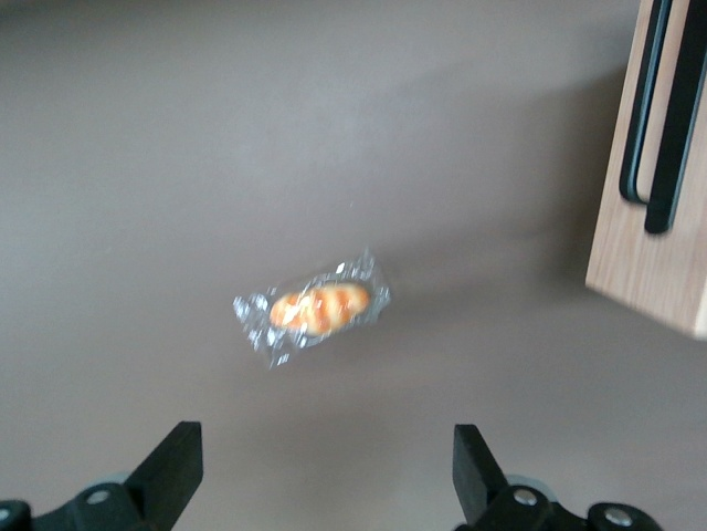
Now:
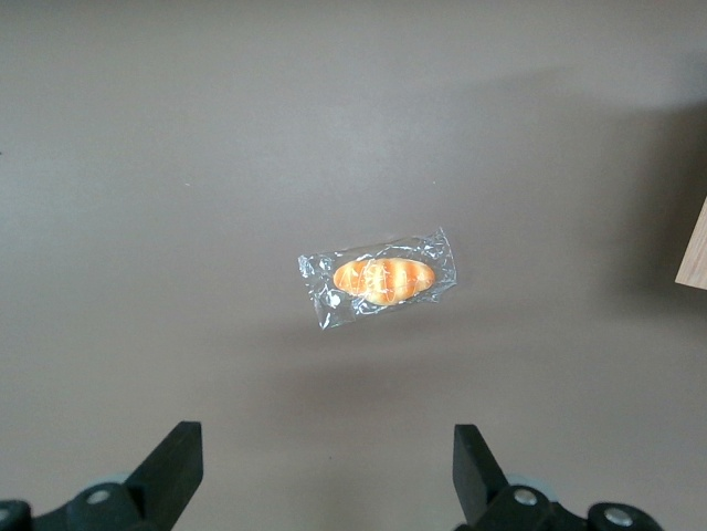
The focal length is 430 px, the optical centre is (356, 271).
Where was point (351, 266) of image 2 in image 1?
[285, 300]
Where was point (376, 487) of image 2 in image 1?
[352, 500]
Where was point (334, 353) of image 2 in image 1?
[285, 386]
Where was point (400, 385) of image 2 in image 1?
[356, 405]
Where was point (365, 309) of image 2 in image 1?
[305, 342]
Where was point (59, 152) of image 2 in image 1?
out of view
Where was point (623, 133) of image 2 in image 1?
[531, 121]
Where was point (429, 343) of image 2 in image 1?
[375, 361]
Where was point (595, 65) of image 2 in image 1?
[491, 56]
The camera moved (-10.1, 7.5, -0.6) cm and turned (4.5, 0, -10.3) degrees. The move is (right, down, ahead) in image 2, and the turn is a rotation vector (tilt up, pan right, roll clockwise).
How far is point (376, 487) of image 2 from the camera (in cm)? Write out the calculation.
In image 1: (352, 500)
Lens distortion: small
Corrected for the turn = (352, 500) rotated by (-4.5, 0, 10.3) degrees = (306, 540)
Parallax in x = 306 - 376 = -70 px
Pixels from centre = 306 - 356 = -50 px
Depth = (focal length × move right - pixels from centre × move ahead) / parallax = (430 × (-10.1) - (-50) × (-0.6)) / (-70) = (-4343 - 30) / (-70) = -4373 / (-70) = 62.5 cm
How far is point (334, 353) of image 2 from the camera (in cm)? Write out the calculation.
In image 1: (285, 386)
Lens distortion: small
Corrected for the turn = (285, 386) rotated by (-4.5, 0, 10.3) degrees = (260, 408)
Parallax in x = 260 - 334 = -74 px
Pixels from centre = 260 - 356 = -96 px
Depth = (focal length × move right - pixels from centre × move ahead) / parallax = (430 × (-10.1) - (-96) × (-0.6)) / (-74) = (-4343 - 57.6) / (-74) = -4400.6 / (-74) = 59.5 cm
